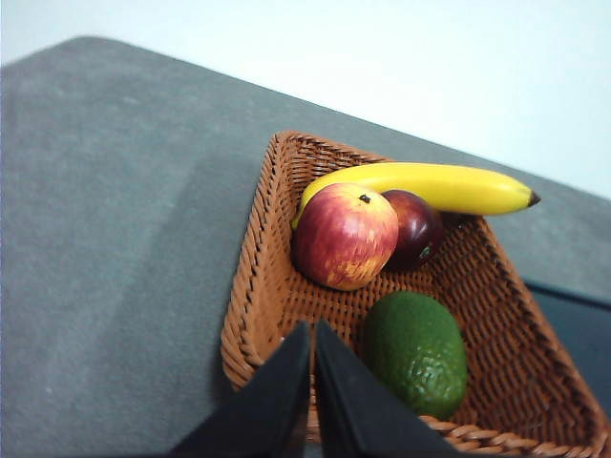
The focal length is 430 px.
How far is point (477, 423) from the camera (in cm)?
26.5
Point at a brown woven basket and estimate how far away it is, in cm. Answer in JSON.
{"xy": [256, 287], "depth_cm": 21.6}
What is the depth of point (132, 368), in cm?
22.6
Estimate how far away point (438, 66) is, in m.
0.678
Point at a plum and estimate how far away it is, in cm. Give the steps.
Location: (417, 228)
Edge pixels: (411, 194), (415, 263)
Size in the image = sqrt((415 - 411)**2 + (263 - 194)**2) = 69 px
Actual size ~ 5.6 cm
Depth = focal length * actual size / size in the image = 430 * 5.6 / 69 = 34.9 cm
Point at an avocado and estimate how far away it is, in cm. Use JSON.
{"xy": [417, 354], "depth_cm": 21.8}
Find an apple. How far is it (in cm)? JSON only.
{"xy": [344, 236], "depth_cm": 28.0}
